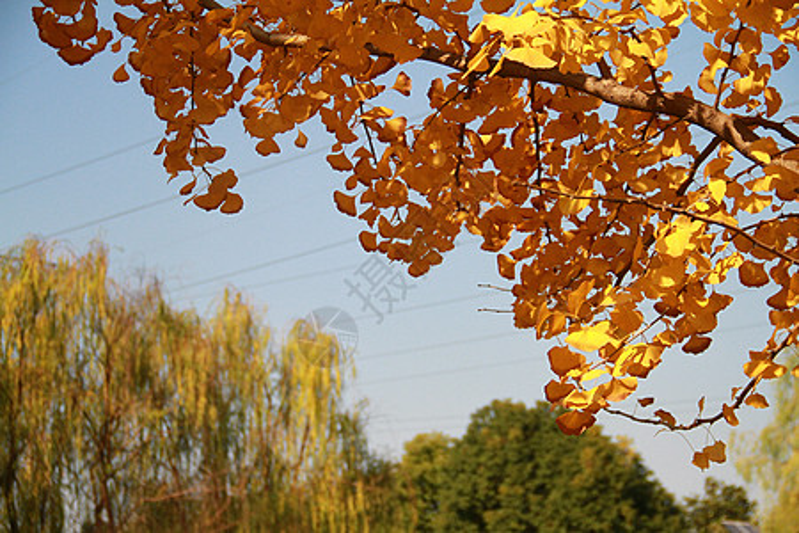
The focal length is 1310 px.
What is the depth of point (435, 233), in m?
2.350
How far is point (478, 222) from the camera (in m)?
2.341
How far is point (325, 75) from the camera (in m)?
2.048
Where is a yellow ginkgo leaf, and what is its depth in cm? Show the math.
Location: (592, 336)
Edge pixels: (569, 343), (609, 329)
Size in pixels = √((609 - 569)² + (343 - 329)²) = 42 px
Actual size ≈ 6.0 cm
Depth = focal length × actual size / size in pixels = 1310 × 6.0 / 42 = 187.1 cm
